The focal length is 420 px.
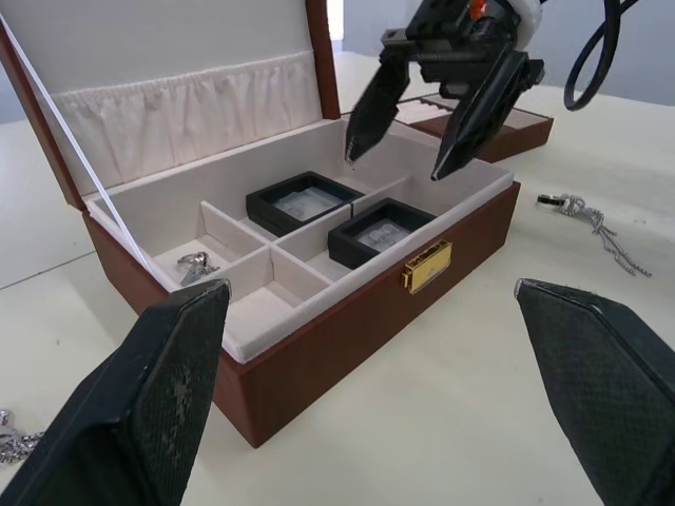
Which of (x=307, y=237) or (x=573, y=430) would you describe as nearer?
(x=573, y=430)

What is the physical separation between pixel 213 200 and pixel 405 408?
0.20 m

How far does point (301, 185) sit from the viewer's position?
344 mm

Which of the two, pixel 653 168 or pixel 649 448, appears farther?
pixel 653 168

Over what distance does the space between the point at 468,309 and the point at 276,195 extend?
169mm

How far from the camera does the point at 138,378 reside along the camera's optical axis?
0.191ft

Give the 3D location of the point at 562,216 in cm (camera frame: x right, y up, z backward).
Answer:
(18.3, 2.7, -33.7)

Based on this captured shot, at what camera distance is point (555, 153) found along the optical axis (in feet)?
1.46

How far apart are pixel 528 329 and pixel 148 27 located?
0.29 m

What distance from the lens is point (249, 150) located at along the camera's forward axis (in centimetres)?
30.6

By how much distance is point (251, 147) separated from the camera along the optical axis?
313mm

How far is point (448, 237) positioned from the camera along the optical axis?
0.23 meters

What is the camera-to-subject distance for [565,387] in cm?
8.0

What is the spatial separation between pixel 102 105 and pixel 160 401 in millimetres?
254

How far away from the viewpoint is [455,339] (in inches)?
9.01

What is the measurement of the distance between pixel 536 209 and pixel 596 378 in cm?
30.8

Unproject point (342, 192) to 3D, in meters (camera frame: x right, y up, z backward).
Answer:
(0.003, 0.046, -0.329)

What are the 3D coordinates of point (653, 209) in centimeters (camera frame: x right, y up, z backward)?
(26.4, 3.4, -34.4)

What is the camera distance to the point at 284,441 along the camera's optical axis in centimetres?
18.1

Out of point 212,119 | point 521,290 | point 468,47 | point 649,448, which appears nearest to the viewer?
point 649,448

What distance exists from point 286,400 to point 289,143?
213 mm

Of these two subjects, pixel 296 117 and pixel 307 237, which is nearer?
pixel 307 237

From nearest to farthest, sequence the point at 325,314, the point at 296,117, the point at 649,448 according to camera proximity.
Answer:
the point at 649,448
the point at 325,314
the point at 296,117
